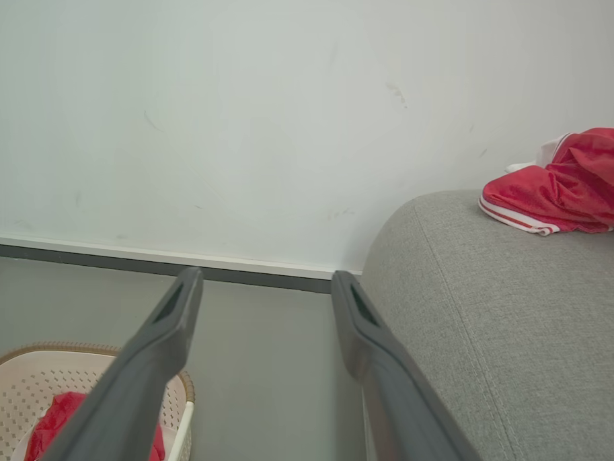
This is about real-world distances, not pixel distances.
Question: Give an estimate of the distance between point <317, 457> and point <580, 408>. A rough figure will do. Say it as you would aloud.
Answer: Thirty-eight centimetres

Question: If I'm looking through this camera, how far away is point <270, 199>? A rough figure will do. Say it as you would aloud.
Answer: Sixty-six centimetres

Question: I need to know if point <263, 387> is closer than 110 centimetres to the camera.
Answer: Yep

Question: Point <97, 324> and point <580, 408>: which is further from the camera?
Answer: Point <97, 324>

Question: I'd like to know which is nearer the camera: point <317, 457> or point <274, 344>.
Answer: Point <317, 457>

